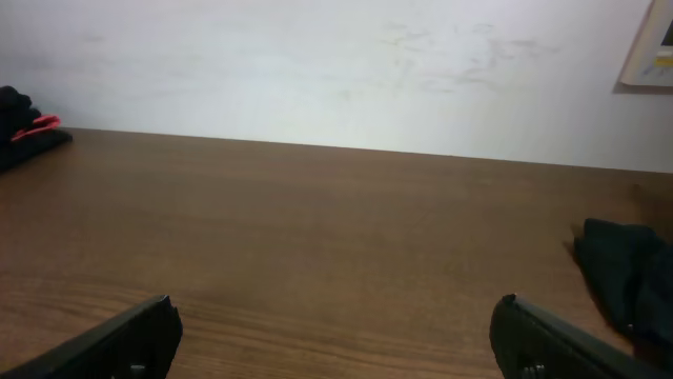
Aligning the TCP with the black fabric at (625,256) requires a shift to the right.
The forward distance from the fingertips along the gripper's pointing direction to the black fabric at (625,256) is 0.207 meters.
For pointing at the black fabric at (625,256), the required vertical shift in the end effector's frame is down.
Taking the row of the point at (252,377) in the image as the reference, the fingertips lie above it.
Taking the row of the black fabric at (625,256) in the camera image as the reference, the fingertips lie below it.
